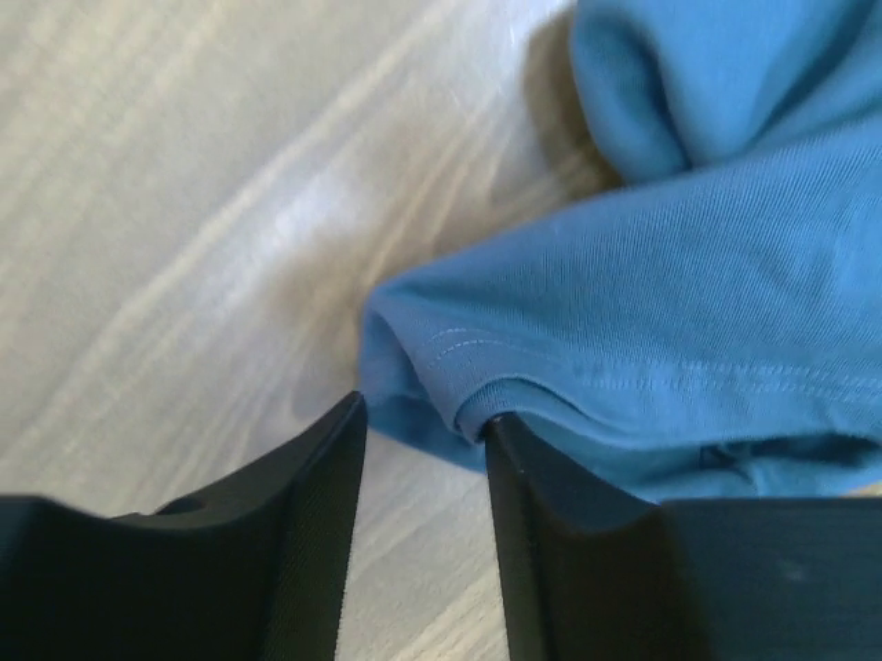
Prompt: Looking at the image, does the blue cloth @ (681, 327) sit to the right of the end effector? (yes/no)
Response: yes

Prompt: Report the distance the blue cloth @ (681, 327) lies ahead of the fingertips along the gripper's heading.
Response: About 0.005 m, forward only.

